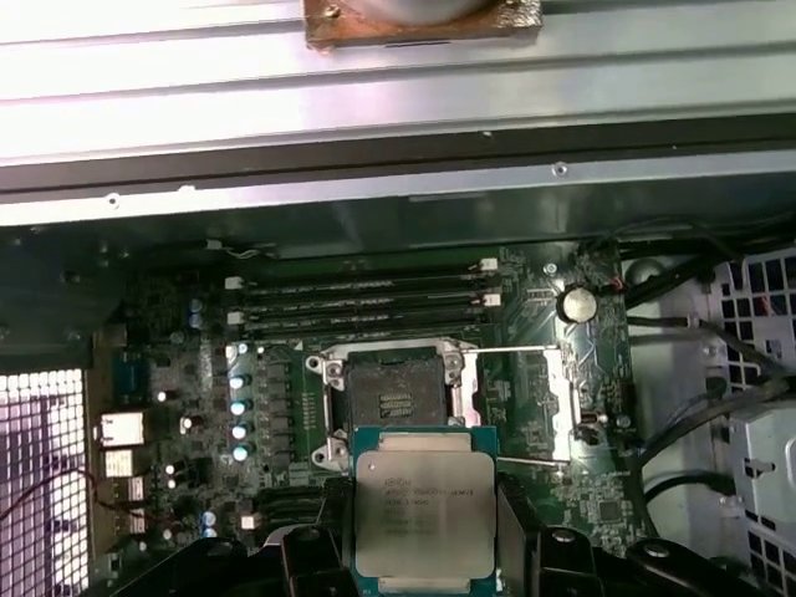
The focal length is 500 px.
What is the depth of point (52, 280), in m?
0.202
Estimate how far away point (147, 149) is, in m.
0.324
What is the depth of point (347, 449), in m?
0.286
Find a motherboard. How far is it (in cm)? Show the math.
Pixel: (255, 360)
Edge pixels: (113, 398), (633, 398)
Apparent span = 633 − 113 = 520 px
True span ≈ 30.2 cm
Depth = focal length × true span ÷ apparent span = 500 × 30.2 ÷ 520 = 29.0 cm
